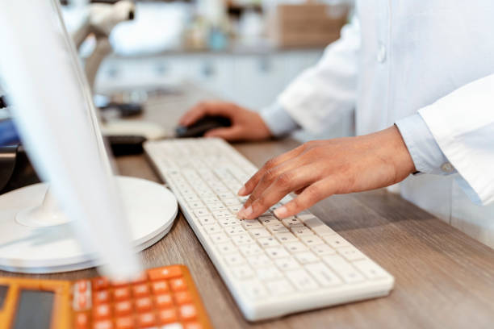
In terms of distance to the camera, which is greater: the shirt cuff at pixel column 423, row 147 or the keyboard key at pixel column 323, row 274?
The shirt cuff.

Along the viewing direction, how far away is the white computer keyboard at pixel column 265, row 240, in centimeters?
72.0 centimeters.

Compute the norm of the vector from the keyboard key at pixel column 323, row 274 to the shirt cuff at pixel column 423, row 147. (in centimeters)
23.0 centimeters.

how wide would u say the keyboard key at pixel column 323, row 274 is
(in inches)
0.7 inches.

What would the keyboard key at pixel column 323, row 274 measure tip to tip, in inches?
1.5 inches.

